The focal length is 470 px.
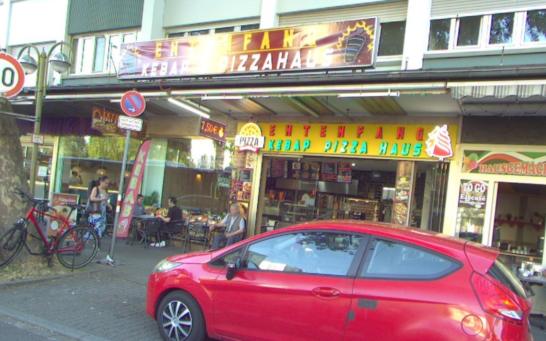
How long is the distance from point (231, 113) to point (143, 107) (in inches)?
136

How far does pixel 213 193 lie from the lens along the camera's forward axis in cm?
1515

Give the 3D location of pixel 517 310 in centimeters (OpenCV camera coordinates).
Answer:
(187, 103, 358)

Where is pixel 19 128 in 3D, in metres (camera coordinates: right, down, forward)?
(-3.53, -0.57, 6.61)

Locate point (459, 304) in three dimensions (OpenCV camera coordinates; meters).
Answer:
(1.43, 0.99, 3.60)

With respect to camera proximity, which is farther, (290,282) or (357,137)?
(357,137)

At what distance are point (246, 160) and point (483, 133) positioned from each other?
5183 mm

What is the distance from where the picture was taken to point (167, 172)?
1326 cm

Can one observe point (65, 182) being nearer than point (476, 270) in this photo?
No

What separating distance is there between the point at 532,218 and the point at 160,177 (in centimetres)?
1040

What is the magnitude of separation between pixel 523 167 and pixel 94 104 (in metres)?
9.35

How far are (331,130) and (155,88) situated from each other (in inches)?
155

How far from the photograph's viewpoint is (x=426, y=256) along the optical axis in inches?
156

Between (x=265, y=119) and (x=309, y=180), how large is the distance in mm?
4227

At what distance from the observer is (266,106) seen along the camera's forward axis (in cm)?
1048

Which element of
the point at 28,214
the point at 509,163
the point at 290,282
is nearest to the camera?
the point at 290,282

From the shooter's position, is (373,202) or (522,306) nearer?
(522,306)

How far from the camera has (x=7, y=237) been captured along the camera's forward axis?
6.78m

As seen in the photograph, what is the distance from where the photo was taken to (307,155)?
10.7m

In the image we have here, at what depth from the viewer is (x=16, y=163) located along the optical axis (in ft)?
22.6

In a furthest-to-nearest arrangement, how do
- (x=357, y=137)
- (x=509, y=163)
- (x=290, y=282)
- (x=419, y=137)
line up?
(x=357, y=137) → (x=419, y=137) → (x=509, y=163) → (x=290, y=282)

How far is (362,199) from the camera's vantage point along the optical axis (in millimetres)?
15762

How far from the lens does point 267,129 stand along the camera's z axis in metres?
11.2
